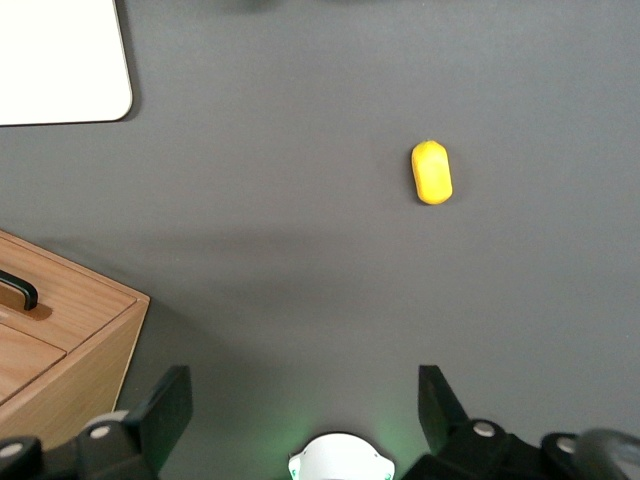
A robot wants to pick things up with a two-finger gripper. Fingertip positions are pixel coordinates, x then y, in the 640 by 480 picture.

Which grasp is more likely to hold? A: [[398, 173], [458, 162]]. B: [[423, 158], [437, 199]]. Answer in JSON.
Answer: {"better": "A", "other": "finger_hits_object"}

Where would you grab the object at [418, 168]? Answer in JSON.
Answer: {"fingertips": [[405, 176], [452, 166]]}

